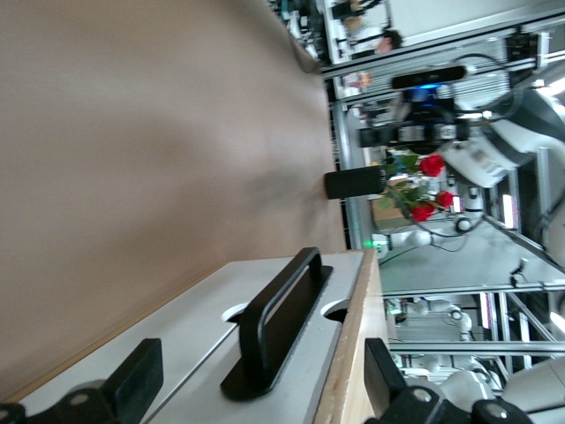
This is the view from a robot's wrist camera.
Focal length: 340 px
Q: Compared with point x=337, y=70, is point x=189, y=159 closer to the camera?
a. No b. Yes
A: b
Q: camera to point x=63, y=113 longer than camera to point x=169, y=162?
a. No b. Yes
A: a
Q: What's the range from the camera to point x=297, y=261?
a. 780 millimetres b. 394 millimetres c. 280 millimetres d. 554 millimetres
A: c
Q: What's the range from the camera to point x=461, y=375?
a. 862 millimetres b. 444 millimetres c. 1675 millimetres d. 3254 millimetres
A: a
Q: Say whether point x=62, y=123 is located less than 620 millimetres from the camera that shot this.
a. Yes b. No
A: a
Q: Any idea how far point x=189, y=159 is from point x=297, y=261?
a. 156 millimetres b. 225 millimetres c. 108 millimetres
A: b
